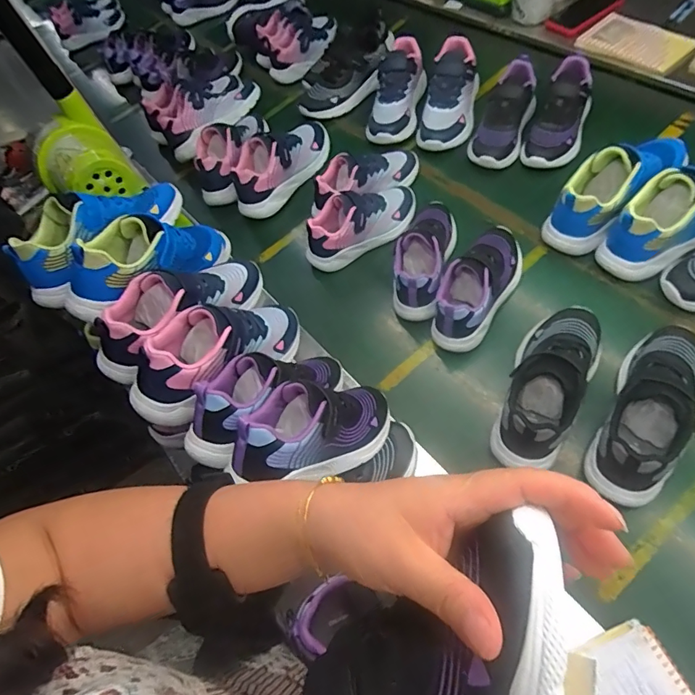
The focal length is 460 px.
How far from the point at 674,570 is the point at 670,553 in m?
0.02

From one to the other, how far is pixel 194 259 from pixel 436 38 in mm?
792

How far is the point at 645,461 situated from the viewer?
46.0 cm

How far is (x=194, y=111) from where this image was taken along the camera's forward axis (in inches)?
36.49

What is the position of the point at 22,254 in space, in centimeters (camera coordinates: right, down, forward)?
(-41.0, -11.7, 58.5)

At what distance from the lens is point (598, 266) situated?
68.8 centimetres

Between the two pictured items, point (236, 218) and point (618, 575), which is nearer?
point (618, 575)

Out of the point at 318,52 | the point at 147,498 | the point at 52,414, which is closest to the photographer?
the point at 147,498

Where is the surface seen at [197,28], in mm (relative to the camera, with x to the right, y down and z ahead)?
(-427, -908, 1318)

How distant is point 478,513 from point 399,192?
0.67 m

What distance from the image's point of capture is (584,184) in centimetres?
68.7

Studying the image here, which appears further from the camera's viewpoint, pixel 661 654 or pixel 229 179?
pixel 229 179

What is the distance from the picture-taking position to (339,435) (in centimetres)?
46.5

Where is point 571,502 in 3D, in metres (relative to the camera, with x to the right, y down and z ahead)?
(0.095, 0.066, 0.196)

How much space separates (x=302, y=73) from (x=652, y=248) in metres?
0.83

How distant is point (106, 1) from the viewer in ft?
4.47

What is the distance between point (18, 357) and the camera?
1120 millimetres

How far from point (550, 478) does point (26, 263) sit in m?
0.66

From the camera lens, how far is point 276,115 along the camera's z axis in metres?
1.04

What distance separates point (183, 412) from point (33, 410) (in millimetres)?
854

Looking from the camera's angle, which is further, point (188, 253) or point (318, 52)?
point (318, 52)

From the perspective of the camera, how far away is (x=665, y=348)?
54.8 cm

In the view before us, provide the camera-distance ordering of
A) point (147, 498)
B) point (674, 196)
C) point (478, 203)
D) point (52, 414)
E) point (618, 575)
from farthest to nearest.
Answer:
point (52, 414)
point (478, 203)
point (674, 196)
point (618, 575)
point (147, 498)
